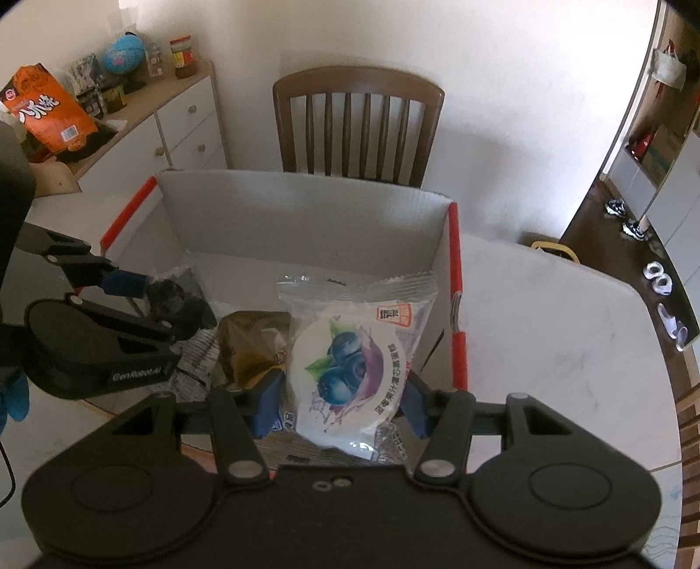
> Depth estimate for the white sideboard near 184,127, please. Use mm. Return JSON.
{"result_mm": 726}
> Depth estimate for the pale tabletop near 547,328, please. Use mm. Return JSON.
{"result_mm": 298}
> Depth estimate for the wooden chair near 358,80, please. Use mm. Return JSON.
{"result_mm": 714}
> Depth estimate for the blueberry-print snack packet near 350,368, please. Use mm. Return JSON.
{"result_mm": 126}
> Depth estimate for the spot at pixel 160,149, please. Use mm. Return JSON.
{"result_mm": 656}
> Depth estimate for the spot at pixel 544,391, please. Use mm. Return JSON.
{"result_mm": 259}
